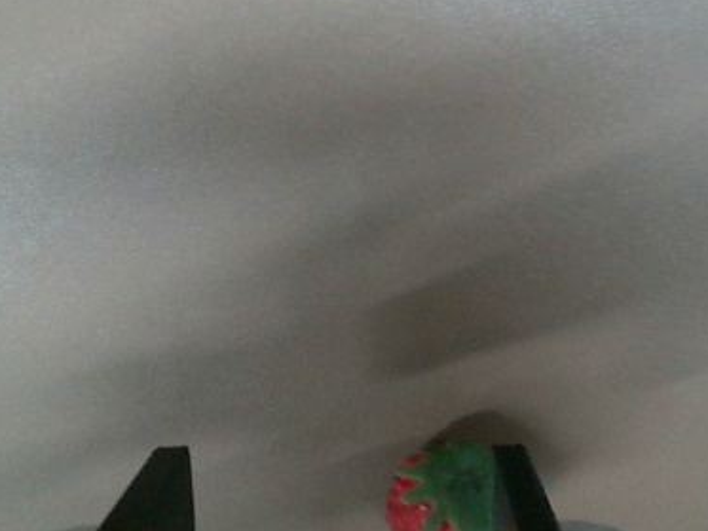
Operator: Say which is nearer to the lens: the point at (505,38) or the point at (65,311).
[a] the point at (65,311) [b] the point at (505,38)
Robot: b
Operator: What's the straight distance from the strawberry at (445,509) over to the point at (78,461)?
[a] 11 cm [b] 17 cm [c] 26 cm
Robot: a
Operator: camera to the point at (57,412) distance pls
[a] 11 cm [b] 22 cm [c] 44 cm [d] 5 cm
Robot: b
